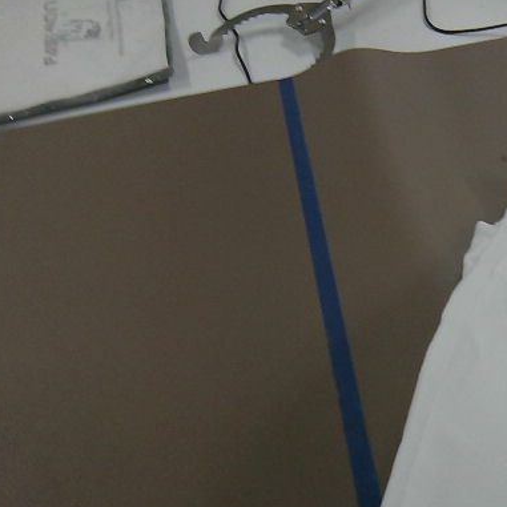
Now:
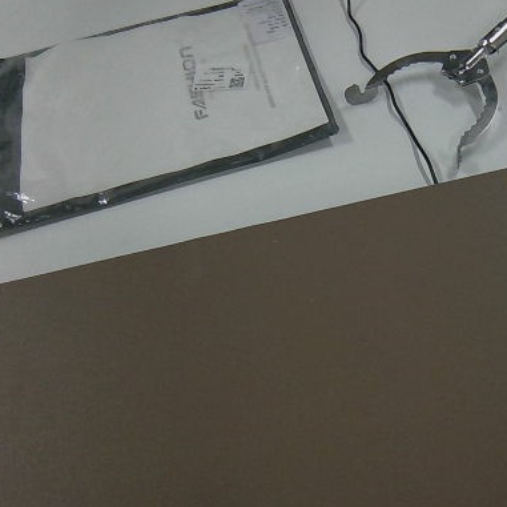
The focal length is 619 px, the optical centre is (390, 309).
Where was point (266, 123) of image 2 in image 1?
[110, 68]
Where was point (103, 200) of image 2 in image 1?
out of view
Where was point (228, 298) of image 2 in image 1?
out of view
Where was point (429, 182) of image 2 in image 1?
hidden
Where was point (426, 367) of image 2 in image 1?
[135, 258]
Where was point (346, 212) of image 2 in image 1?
[106, 119]
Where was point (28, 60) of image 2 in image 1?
out of view
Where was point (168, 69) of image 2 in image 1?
[29, 22]
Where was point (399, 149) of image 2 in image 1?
hidden
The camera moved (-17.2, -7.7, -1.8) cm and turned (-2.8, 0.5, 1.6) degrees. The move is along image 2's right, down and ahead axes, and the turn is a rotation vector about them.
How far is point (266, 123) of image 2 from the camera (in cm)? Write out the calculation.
Match in image 1: (110, 68)
Lens distortion: small
Corrected for the turn = (110, 68) rotated by (2.8, -0.5, -1.6) degrees = (90, 40)
Disparity in x = 90 - 266 = -176 px
Pixels from centre = 90 - 390 = -300 px
Depth = (focal length · move right - pixels from centre · move ahead) / disparity = (619 · (-17.2) - (-300) · (-1.8)) / (-176) = (-10646.8 - 540) / (-176) = -11186.8 / (-176) = 63.6 cm
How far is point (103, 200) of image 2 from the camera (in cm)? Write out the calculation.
Match in image 1: out of view, so can't triangulate
Estimated depth ≈ 59.3 cm
